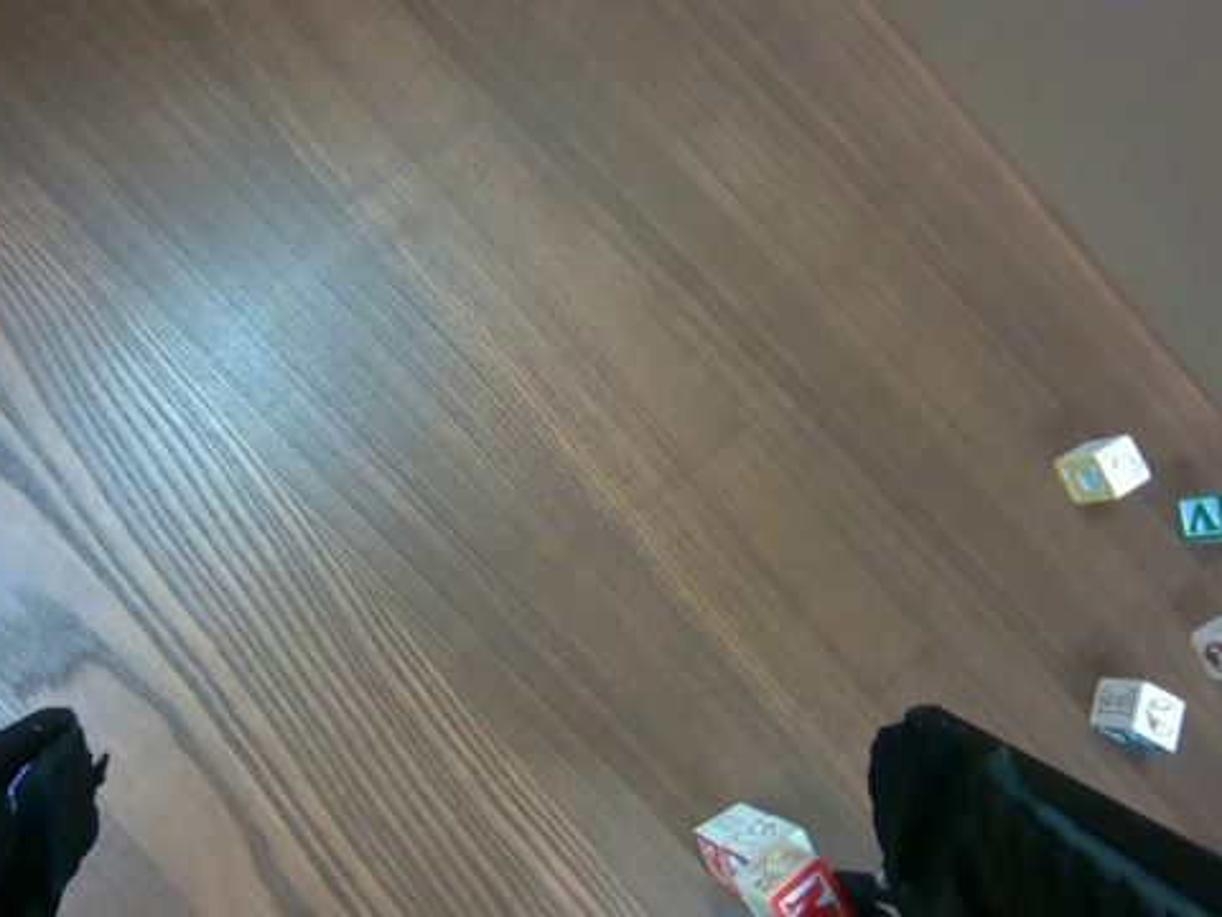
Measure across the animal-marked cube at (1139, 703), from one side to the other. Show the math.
Actual span ≈ 3.8 cm
Edge pixels: (1131, 745), (1144, 681)
Span in the image = √((1144 − 1131)² + (745 − 681)²) = 65 px
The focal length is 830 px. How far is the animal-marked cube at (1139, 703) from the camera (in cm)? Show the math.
Depth = focal length × actual span ÷ span in the image = 830 × 3.8 ÷ 65 = 48.5 cm
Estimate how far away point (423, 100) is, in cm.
46.7
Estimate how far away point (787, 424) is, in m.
0.478
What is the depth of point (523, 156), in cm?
47.4
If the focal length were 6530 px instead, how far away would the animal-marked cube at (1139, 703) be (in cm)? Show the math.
Depth = focal length × actual span ÷ span in the image = 6530 × 3.8 ÷ 65 = 381.8 cm
